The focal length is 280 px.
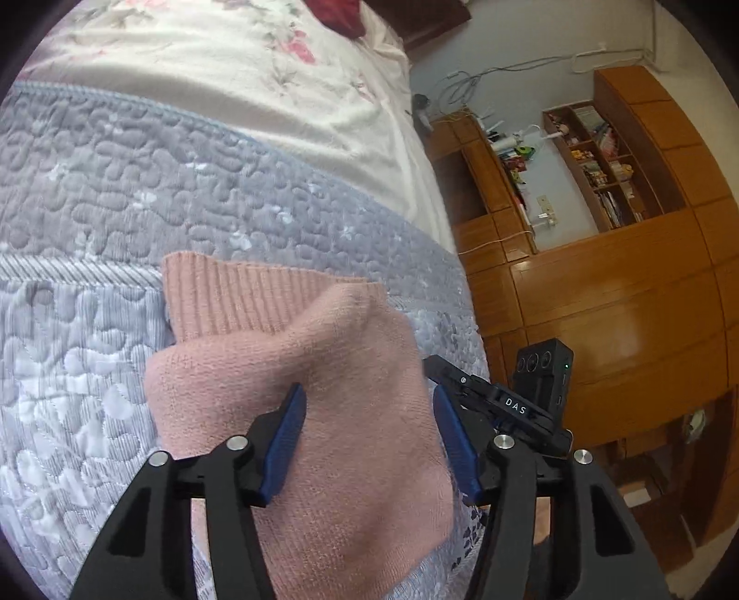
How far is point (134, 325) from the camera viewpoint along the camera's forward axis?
4.64 inches

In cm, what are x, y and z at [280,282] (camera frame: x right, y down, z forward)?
(-6.1, -2.2, 18.9)

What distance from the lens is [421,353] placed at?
34.1 centimetres

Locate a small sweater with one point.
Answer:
(295, 369)

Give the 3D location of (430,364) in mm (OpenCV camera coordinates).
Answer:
(57, 48, 259)

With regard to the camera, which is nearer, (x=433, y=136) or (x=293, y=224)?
(x=293, y=224)

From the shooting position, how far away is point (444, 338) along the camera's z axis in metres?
0.42

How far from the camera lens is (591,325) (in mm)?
1134

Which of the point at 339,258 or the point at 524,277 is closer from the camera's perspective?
the point at 339,258

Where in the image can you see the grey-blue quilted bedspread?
(93,184)

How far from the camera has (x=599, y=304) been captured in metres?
1.11

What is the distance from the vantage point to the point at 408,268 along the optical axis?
0.39 m

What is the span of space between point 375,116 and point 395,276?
0.37 meters

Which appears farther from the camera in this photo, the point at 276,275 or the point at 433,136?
the point at 433,136

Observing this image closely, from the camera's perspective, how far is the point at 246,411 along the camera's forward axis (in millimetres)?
123

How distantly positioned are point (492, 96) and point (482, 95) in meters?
0.08

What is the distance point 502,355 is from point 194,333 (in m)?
1.53

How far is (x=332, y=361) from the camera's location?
17.6 cm

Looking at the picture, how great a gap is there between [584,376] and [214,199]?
5.299ft
